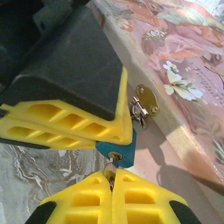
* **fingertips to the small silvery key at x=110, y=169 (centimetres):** 1
